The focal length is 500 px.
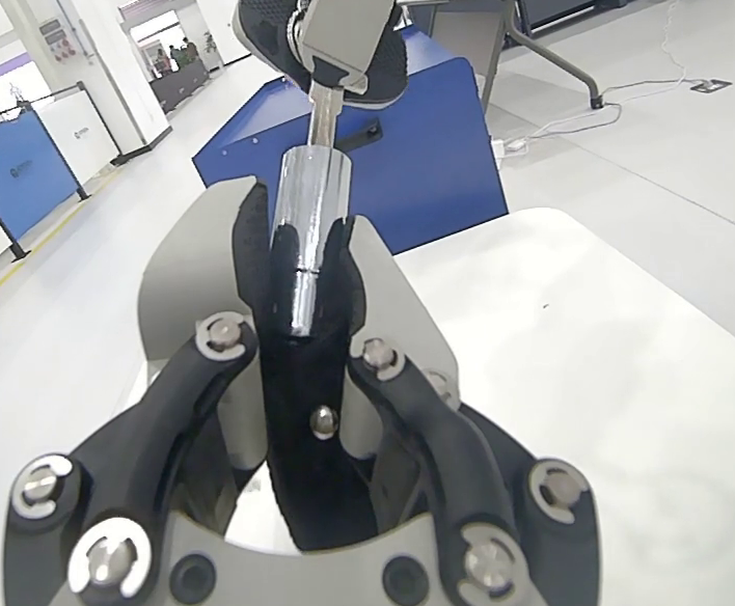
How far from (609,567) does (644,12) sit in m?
4.199

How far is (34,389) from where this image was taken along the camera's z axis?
77.03 inches

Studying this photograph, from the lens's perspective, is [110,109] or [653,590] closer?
[653,590]

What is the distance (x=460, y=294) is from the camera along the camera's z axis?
0.578 meters

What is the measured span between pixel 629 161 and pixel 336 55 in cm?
207.2

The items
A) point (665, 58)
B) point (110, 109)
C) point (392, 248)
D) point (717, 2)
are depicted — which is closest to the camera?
point (392, 248)

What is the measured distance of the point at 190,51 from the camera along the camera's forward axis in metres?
6.975

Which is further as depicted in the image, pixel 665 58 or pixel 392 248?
pixel 665 58

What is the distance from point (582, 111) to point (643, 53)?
796 millimetres

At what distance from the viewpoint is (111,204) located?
168.78 inches

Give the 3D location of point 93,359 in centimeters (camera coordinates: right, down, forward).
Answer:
(-114.4, 24.7, 200.8)

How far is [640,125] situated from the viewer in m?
2.109

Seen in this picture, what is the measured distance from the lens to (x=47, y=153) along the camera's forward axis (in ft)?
14.729

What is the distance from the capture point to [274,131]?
663mm

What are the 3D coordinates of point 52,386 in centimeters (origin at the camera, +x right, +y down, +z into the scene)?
(-128.5, 35.4, 194.2)

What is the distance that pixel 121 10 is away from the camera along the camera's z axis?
6.395 m

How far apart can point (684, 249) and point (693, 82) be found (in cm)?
132.2
